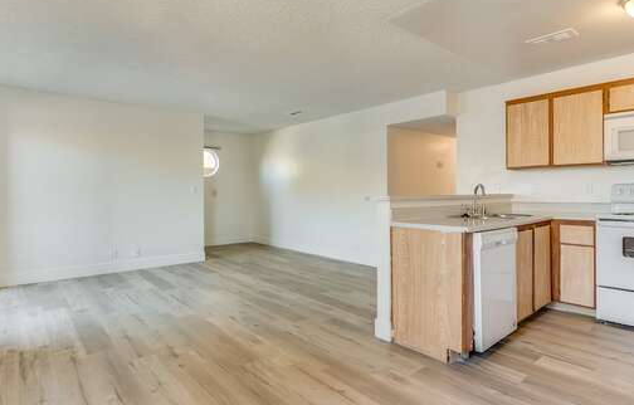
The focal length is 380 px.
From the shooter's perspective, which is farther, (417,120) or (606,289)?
(417,120)

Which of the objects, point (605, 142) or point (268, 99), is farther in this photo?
point (268, 99)

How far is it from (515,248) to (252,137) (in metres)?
6.47

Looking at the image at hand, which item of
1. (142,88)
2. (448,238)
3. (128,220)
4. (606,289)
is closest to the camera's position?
(448,238)

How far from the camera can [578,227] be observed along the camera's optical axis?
3421 mm

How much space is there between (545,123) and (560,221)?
1.05 meters

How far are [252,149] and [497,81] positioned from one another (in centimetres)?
545

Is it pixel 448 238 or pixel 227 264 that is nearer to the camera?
pixel 448 238

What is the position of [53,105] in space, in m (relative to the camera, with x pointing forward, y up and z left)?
(4.98, 1.29, 3.47)

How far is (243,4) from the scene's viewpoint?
2516 millimetres

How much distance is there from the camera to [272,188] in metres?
7.89

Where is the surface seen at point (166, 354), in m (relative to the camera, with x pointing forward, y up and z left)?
(2.80, -1.09, 1.08)

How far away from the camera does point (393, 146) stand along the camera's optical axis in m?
5.69

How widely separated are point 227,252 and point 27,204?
3.14 metres

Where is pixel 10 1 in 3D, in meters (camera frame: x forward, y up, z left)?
(2.51, 1.35, 2.06)

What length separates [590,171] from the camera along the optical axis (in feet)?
12.3

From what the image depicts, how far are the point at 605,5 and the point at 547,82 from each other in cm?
162

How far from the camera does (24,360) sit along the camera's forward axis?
274 centimetres

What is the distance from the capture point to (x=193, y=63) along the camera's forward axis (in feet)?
12.2

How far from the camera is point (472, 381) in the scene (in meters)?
2.33

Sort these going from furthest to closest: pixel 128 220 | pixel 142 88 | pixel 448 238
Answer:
pixel 128 220, pixel 142 88, pixel 448 238

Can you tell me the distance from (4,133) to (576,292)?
21.6 feet

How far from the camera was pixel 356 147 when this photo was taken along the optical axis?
19.9 ft
